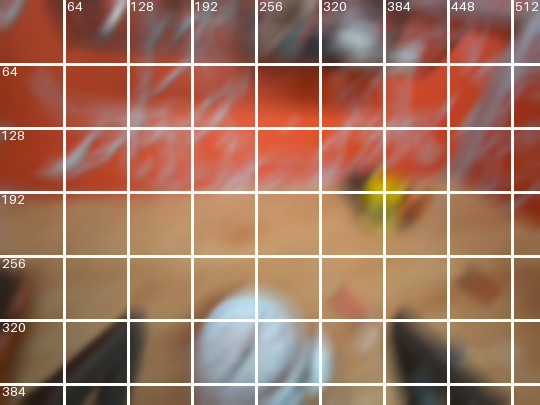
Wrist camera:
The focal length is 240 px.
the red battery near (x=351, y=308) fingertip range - 26.0 cm
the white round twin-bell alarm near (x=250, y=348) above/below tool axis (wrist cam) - 14.1 cm down
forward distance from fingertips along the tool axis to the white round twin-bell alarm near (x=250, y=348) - 7.6 cm
